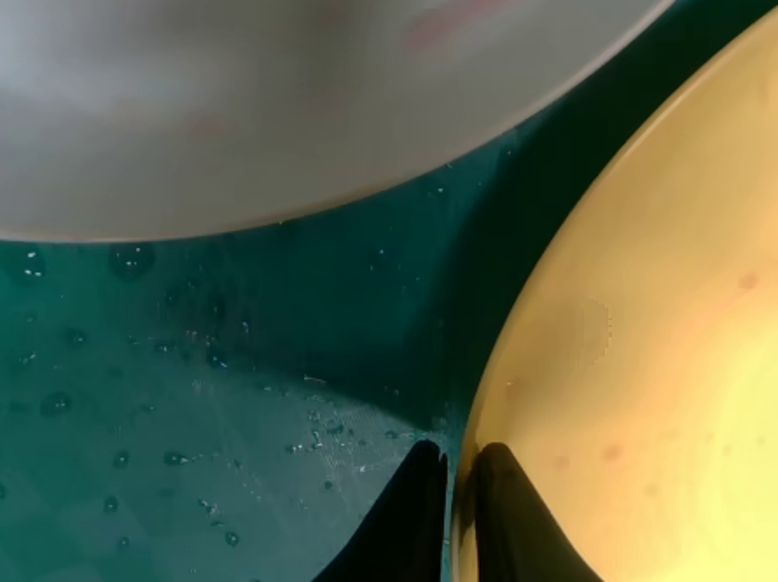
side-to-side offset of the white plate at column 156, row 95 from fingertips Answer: left: 4.2cm
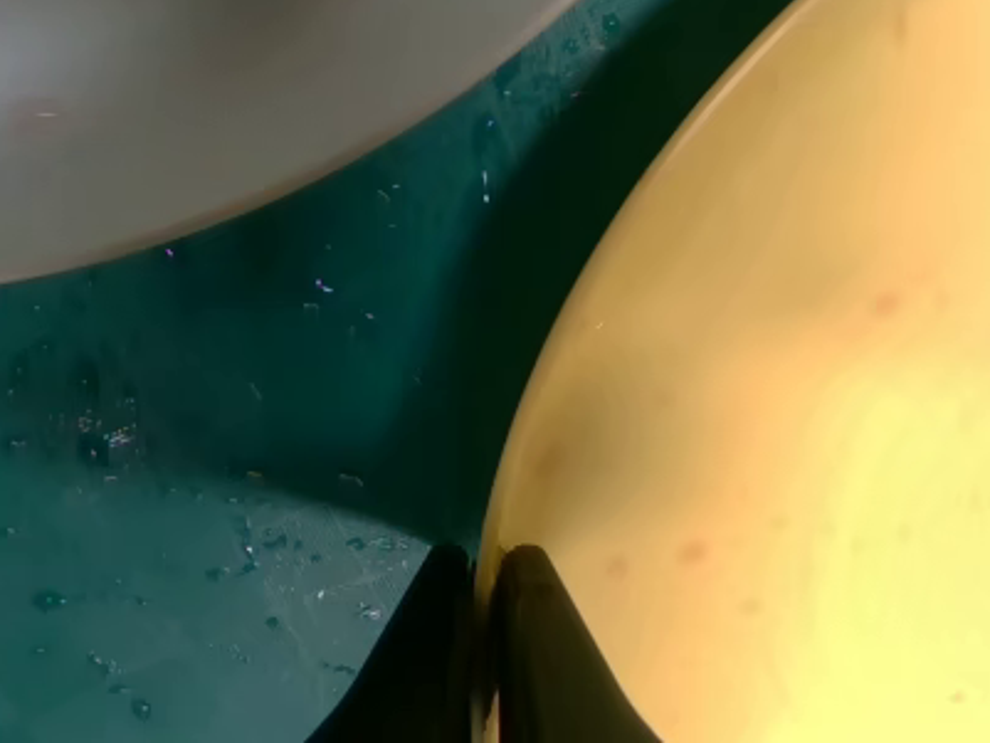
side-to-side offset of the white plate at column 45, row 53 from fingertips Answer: left: 4.3cm
